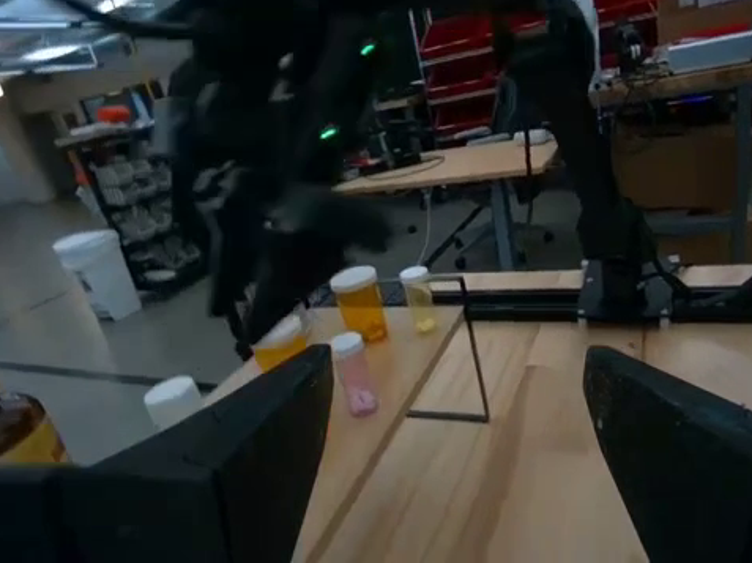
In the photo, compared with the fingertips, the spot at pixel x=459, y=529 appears lower.
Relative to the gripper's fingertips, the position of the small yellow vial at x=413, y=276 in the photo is higher.
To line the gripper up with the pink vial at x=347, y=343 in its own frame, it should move 6.6 cm left and 11.4 cm down.
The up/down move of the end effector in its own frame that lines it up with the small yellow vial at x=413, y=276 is 10.1 cm down.
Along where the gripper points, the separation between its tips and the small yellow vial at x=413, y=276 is 35.3 cm.
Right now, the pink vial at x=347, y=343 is 27.6 cm from the gripper tips.
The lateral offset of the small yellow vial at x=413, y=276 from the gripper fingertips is 1.9 cm left.
